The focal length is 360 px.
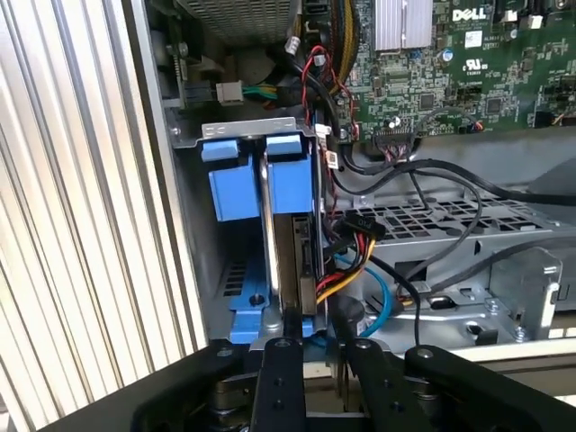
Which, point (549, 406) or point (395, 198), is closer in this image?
point (549, 406)

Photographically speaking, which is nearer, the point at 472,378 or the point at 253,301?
the point at 472,378

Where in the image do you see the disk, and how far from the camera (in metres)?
(290,226), 0.191 metres

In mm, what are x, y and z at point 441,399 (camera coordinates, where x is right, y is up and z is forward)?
(43, -50, 98)

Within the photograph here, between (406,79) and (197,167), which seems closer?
(197,167)

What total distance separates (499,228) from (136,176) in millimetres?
315

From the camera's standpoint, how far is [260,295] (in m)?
0.235

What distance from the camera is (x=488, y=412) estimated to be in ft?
0.280

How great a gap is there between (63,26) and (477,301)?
0.395 metres

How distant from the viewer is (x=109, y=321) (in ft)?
1.270

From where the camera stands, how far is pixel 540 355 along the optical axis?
0.673 ft

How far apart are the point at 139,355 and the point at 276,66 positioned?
1.121 ft

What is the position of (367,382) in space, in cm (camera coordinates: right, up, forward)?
(2.1, -4.2, 9.2)

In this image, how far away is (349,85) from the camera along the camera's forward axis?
294mm

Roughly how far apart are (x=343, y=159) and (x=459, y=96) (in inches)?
4.33

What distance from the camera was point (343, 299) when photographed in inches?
9.60

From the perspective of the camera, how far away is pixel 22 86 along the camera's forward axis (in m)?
0.307

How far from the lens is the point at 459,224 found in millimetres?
275
